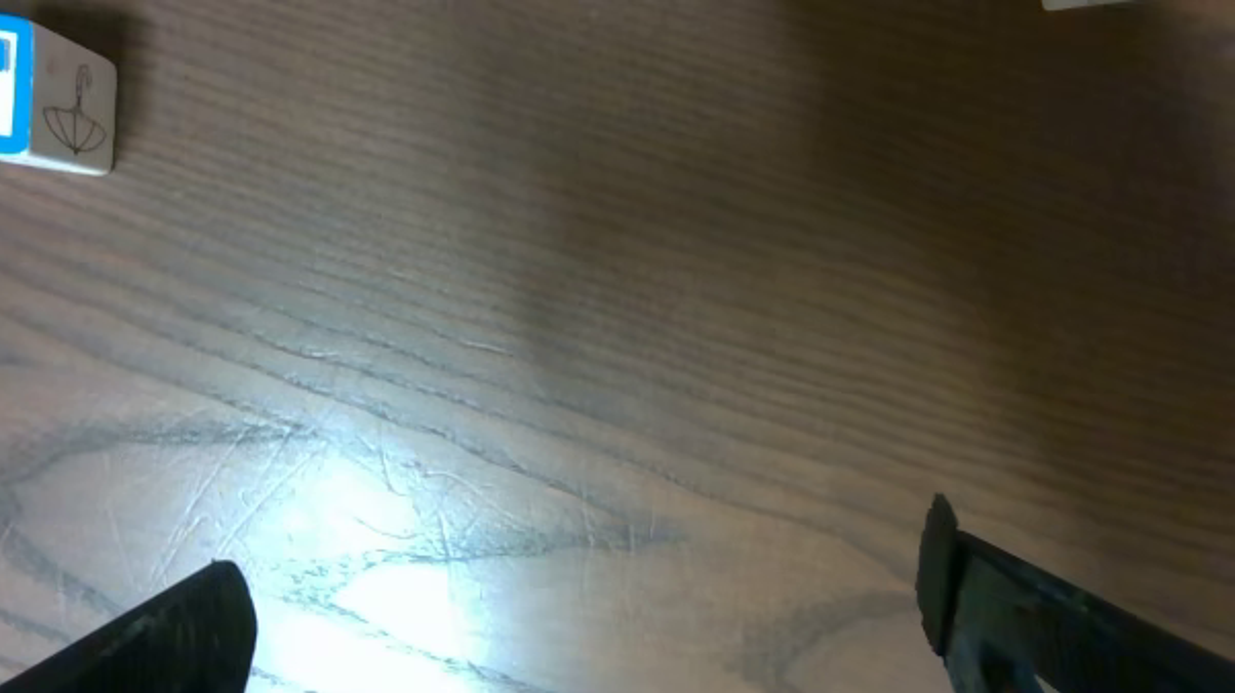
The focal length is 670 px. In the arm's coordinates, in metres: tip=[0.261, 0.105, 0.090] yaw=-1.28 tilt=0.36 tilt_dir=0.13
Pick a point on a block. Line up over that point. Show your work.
Block: at (19, 89)
Going straight down, the gripper lands at: (553, 459)
Error right in the image: about -0.121 m
Error up in the image: about 0.091 m
Image right, in the arm's axes = (cos(yaw), sin(yaw)) = (cos(-1.28), sin(-1.28)) = (0.287, -0.958)
Image up, in the arm's axes = (-sin(yaw), cos(yaw)) = (0.958, 0.287)
Move = error right * image right + error up * image up = -0.121 * (0.287, -0.958) + 0.091 * (0.958, 0.287) = (0.052, 0.142) m
Target = tip + move = (0.261, 0.105) + (0.052, 0.142) = (0.313, 0.247) m
Length of the move = sqrt(0.052^2 + 0.142^2) = 0.151 m
Lined up to begin with (within 0.02 m)? 0.151 >= 0.02, so no
